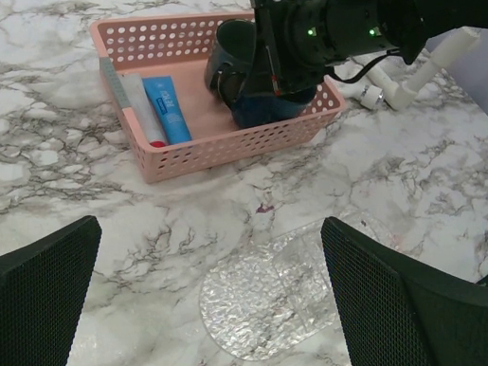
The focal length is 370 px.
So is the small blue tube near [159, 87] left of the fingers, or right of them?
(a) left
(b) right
a
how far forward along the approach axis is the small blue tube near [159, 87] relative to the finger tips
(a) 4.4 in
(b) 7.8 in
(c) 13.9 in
c
